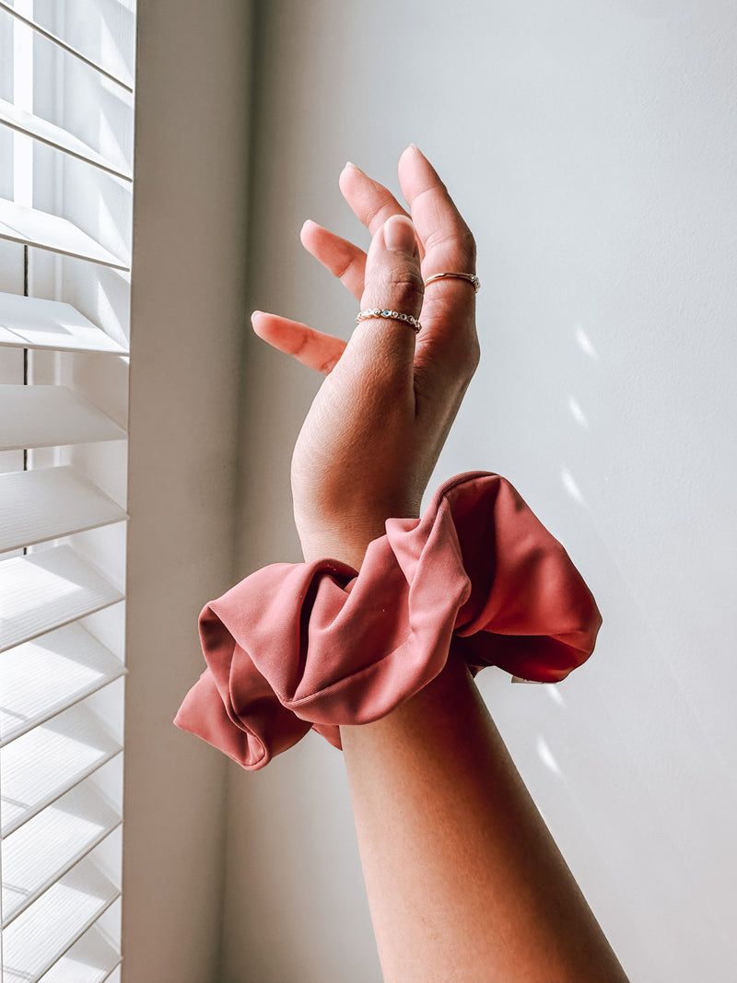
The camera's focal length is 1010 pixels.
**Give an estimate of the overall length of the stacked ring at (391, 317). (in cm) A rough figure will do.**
About 2 cm.

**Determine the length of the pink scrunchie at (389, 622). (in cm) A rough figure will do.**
About 13 cm.

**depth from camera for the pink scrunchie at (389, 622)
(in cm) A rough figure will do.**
About 31 cm.

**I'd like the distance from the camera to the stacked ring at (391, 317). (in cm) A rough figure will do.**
About 34 cm.

